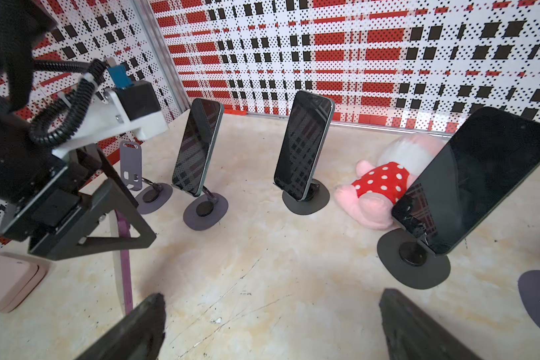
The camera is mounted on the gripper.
Prompt: How far from the camera would you say the dark phone seen at <500, 144> is, in mm?
Response: 217 mm

Prompt: Let me know if the fuzzy pink plush toy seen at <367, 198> or the stand seen at <420, 269> is nearer to the fingertips.
Response: the fuzzy pink plush toy

Prompt: Which way must you shift to be aligned with the dark phone seen at <500, 144>: left or right?
Response: right

